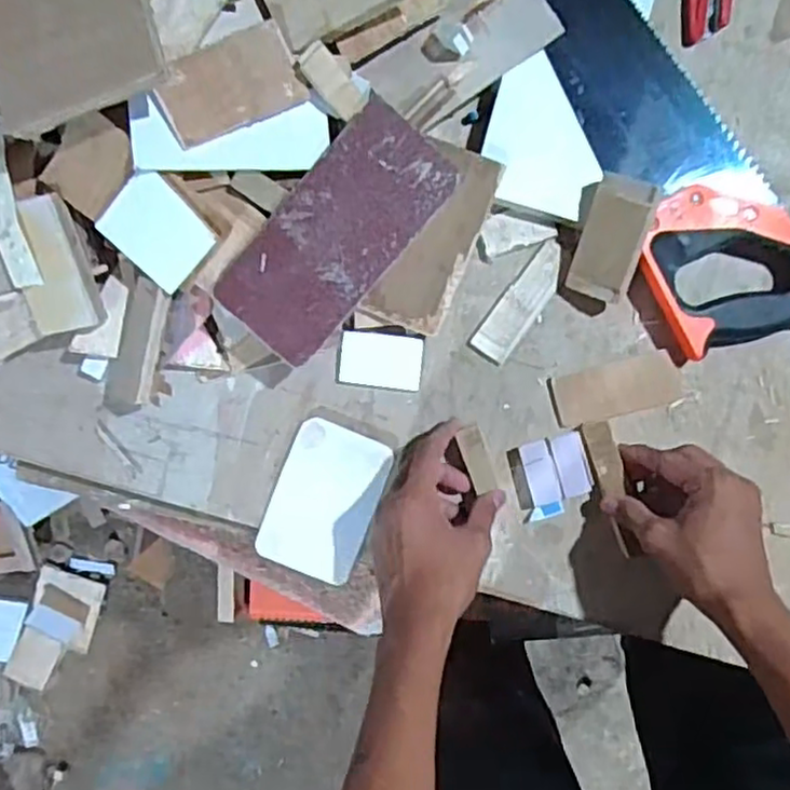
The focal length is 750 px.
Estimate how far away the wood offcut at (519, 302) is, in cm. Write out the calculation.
Edges: (559, 248), (478, 354)
Physical size ≈ 10.7 cm
Apparent size = √((559 − 478)² + (354 − 248)²) = 133 px
Distance from the camera = focal length × physical size ÷ apparent size = 750 × 10.7 ÷ 133 = 60.3 cm
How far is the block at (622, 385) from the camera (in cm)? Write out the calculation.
Edges: (552, 405), (680, 373)
Physical size ≈ 10.6 cm
Apparent size = √((680 − 552)² + (405 − 373)²) = 132 px
Distance from the camera = focal length × physical size ÷ apparent size = 750 × 10.6 ÷ 132 = 60.2 cm
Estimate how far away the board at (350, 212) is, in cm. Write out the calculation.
Edges: (422, 135), (253, 333)
Physical size ≈ 19.7 cm
Apparent size = √((422 − 253)² + (333 − 135)²) = 260 px
Distance from the camera = focal length × physical size ÷ apparent size = 750 × 19.7 ÷ 260 = 56.8 cm
